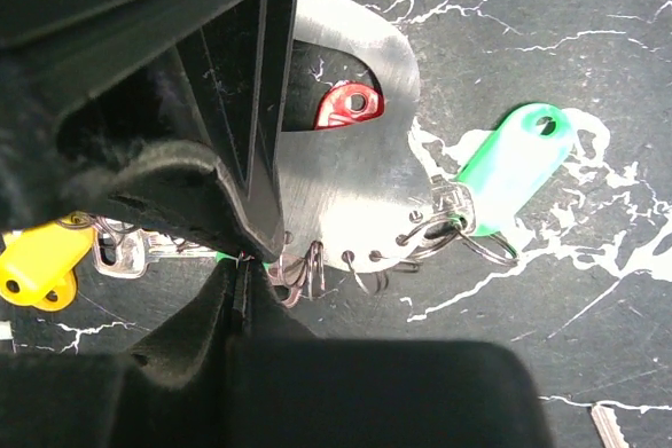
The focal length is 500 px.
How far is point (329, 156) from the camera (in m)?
0.159
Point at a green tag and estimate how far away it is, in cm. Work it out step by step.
Location: (518, 158)
Opposite edges: (474, 211), (558, 109)
Size in pixels = √((558 - 474)² + (211 - 109)²) = 132 px
True size ≈ 4.1 cm
Distance = focal length × true size / size in pixels = 500 × 4.1 / 132 = 15.5 cm
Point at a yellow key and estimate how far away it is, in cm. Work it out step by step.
Location: (32, 274)
Opposite edges: (6, 249), (73, 272)
Size in pixels = √((73 - 6)² + (272 - 249)²) = 71 px
True size ≈ 2.5 cm
Distance = focal length × true size / size in pixels = 500 × 2.5 / 71 = 17.6 cm
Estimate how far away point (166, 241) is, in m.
0.181
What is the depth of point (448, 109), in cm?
16.1
